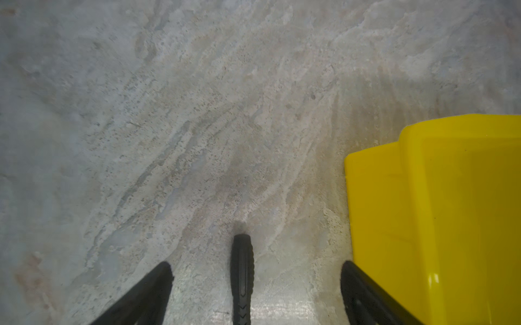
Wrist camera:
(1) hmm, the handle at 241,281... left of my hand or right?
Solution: Left
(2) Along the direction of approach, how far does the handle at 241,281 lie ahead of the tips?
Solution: Roughly 30 millimeters
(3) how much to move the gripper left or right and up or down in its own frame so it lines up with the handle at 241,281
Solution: 11 millimeters left, 54 millimeters down
